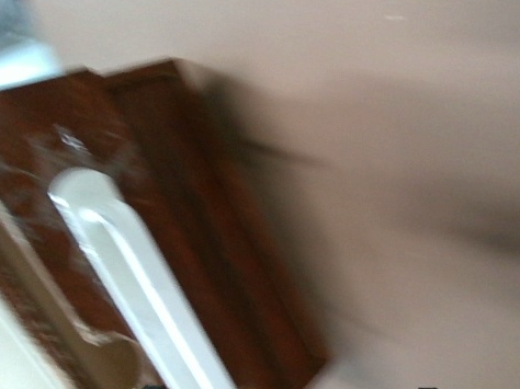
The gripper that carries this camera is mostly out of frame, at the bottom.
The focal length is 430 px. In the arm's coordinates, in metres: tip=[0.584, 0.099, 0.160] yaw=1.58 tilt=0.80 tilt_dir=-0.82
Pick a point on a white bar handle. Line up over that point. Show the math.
White bar handle: at (154, 308)
Where the gripper would land: (464, 178)
Error right in the image ≈ -0.163 m
Error up in the image ≈ -0.098 m
Image right, in the arm's axes = (cos(yaw), sin(yaw)) = (cos(1.58), sin(1.58)) = (-0.009, 1.000)
Image up, in the arm's axes = (-sin(yaw), cos(yaw)) = (-1.000, -0.009)
Move = error right * image right + error up * image up = -0.163 * (-0.009, 1.000) + (-0.098) * (-1.000, -0.009) = (0.099, -0.162) m
Goal = tip + move = (0.584, 0.099) + (0.099, -0.162) = (0.683, -0.063) m
Distance to move = sqrt(0.099^2 + (-0.162)^2) = 0.190 m
Lined up before the move (within 0.02 m)? 0.190 >= 0.02, so no
